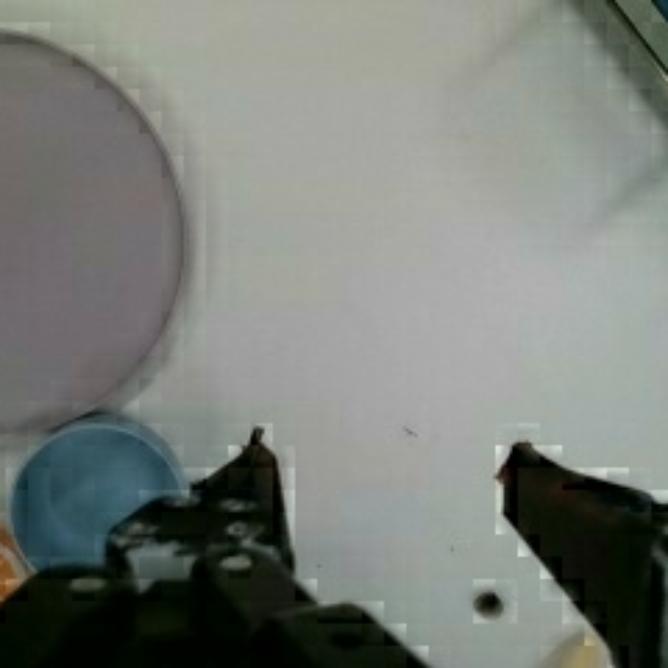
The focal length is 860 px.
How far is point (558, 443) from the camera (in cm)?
53.5
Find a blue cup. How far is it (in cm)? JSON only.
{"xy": [104, 466], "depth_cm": 52.8}
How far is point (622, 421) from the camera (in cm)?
53.5
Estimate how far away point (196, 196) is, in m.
0.54
